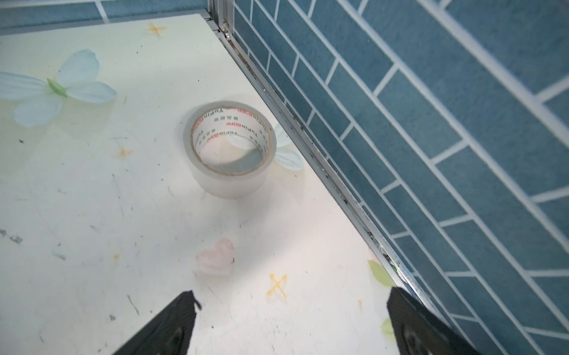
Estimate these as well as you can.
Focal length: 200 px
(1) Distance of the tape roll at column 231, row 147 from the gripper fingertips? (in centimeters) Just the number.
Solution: 20.1
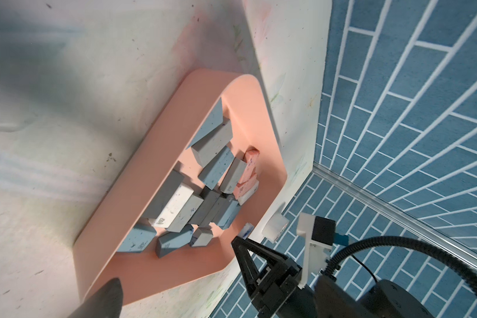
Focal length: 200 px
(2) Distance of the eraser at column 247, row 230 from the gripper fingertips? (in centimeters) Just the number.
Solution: 24.3
